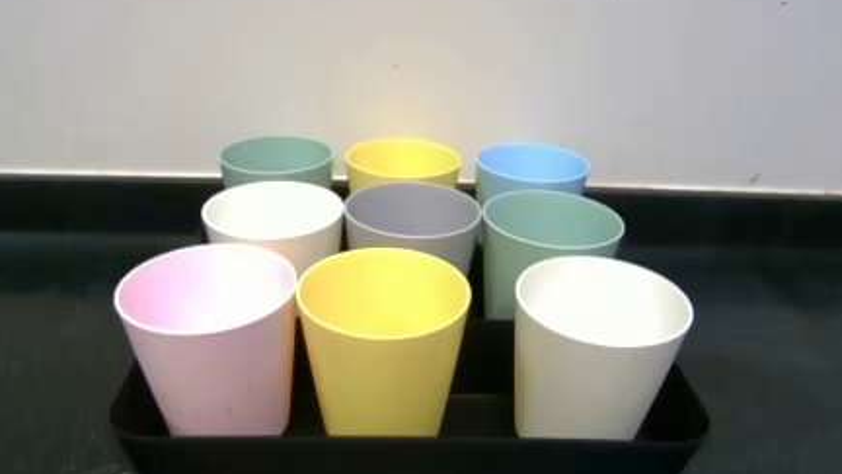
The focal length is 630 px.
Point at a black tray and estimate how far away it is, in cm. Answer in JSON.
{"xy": [486, 465], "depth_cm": 27.0}
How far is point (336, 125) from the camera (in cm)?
46.0
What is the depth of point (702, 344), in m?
0.398
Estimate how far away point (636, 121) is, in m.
0.465
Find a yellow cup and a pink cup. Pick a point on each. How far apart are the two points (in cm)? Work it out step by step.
Yellow cup: pixel (382, 295), depth ≈ 30.2 cm
Pink cup: pixel (205, 299), depth ≈ 29.2 cm
Difference in the image plane ≈ 8.2 cm
Depth difference = 30.2 - 29.2 = 1.0 cm
Total distance = sqrt(difference in the image plane^2 + depth difference^2) = sqrt(8.2^2 + 1.0^2) = 8.3 cm
